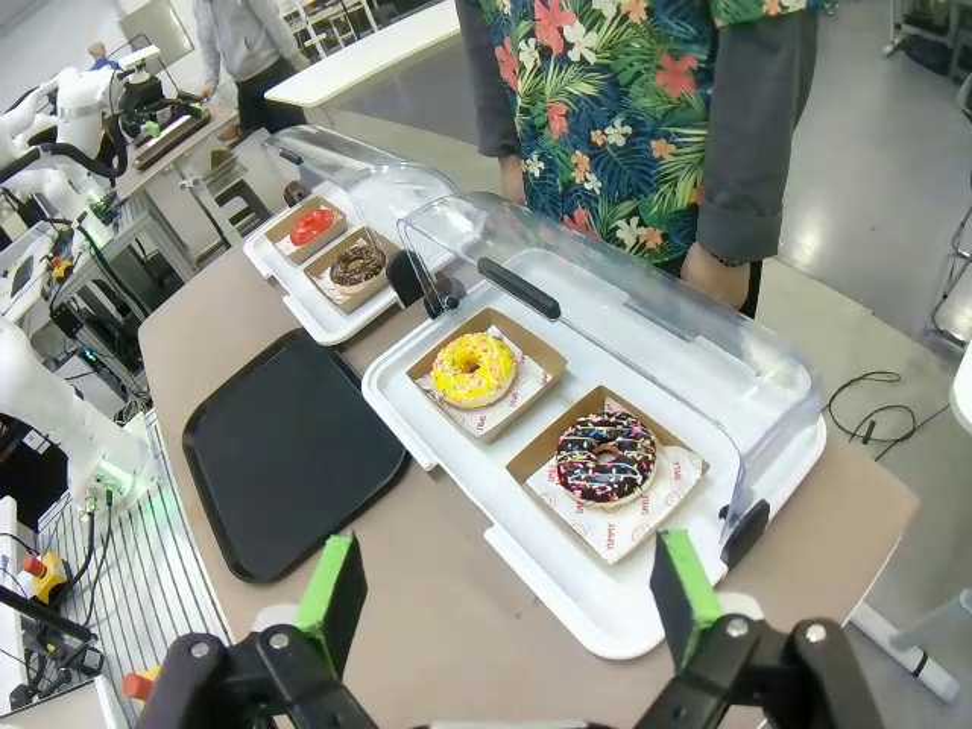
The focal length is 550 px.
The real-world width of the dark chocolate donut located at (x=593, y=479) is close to 87 mm.
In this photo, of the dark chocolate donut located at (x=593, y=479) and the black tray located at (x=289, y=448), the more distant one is the black tray.
